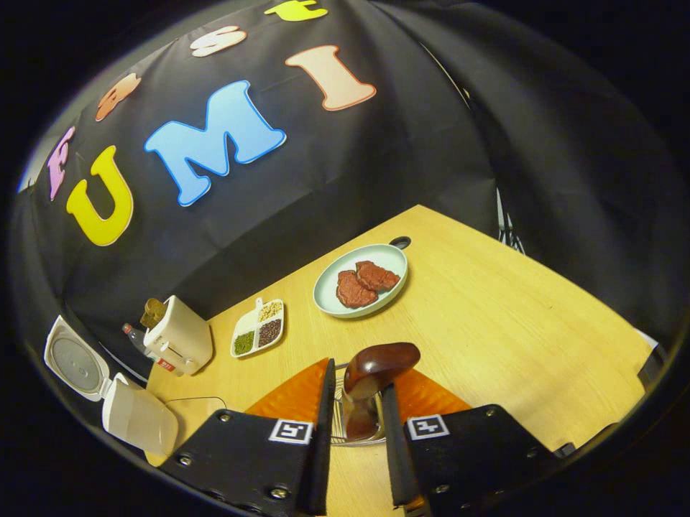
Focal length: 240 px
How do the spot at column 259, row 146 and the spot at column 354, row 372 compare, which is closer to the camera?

That's the spot at column 354, row 372.

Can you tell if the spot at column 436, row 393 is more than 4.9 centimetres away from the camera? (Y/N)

Y.

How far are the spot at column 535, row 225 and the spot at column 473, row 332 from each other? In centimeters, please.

About 55.7 centimetres apart.

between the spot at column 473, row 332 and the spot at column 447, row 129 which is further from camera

The spot at column 447, row 129 is the more distant one.

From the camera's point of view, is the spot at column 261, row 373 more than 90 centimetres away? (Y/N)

N.

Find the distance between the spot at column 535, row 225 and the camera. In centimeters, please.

53.2 centimetres, roughly.

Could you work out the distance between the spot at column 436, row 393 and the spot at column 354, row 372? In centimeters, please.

Around 4.5 centimetres, point to point.

